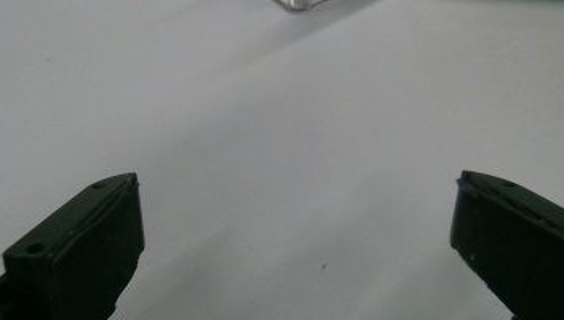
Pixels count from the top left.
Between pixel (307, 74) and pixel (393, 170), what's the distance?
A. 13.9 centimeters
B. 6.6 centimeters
B
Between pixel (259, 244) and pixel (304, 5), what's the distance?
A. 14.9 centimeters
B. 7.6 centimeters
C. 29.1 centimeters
A
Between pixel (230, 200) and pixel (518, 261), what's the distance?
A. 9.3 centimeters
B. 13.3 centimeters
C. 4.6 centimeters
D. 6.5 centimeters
A
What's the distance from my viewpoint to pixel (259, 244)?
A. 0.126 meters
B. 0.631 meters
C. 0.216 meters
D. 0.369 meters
A
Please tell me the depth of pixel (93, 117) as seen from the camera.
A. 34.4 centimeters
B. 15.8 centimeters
B
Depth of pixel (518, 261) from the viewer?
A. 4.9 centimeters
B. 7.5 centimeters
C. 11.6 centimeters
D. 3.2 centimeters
B
